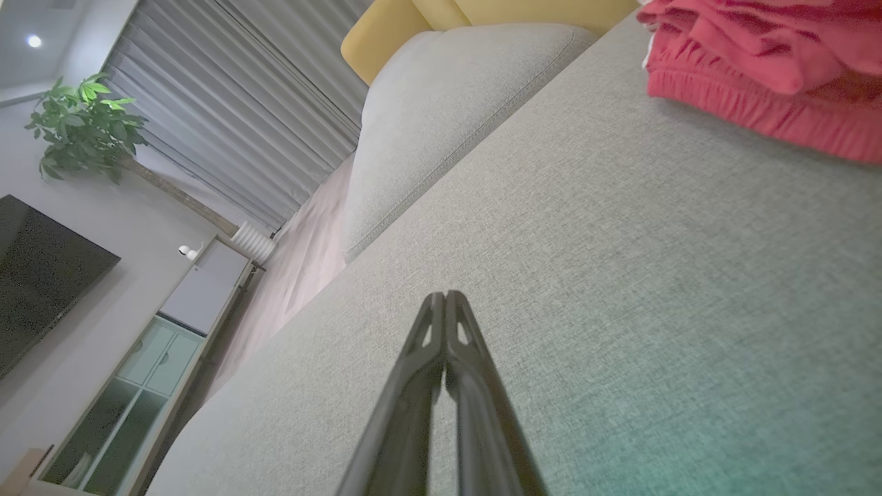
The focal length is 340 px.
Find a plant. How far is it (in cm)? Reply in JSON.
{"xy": [85, 124], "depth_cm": 230.7}
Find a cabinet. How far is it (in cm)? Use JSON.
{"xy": [166, 344], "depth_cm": 198.8}
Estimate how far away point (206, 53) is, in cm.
291.7
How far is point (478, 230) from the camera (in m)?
0.24
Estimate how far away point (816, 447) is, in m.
0.08
